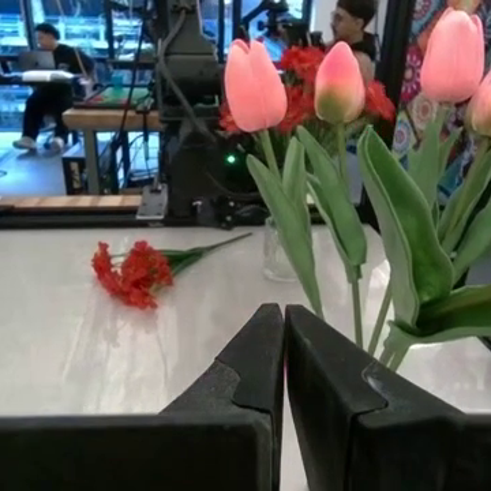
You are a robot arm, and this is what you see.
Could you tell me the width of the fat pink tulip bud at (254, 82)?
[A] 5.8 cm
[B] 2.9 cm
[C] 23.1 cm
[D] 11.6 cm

[B]

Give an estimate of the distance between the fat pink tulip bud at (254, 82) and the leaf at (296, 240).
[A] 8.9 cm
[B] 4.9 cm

[A]

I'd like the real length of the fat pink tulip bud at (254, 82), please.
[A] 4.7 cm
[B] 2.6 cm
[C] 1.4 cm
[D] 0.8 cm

[A]

